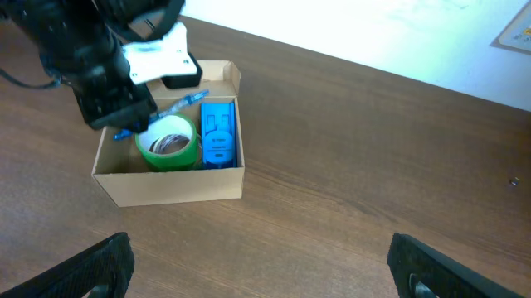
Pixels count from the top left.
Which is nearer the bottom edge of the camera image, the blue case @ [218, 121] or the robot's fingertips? the robot's fingertips
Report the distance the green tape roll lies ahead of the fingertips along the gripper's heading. around 34.4 centimeters
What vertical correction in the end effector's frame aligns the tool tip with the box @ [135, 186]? 12.9 centimeters down
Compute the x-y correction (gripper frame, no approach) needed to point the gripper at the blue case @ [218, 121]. 7.4 centimeters to the left and 7.0 centimeters down
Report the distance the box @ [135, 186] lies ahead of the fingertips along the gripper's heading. around 23.8 centimeters
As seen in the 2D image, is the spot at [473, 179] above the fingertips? yes
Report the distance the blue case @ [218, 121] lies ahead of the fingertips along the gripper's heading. around 34.0 centimeters
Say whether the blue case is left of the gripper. yes
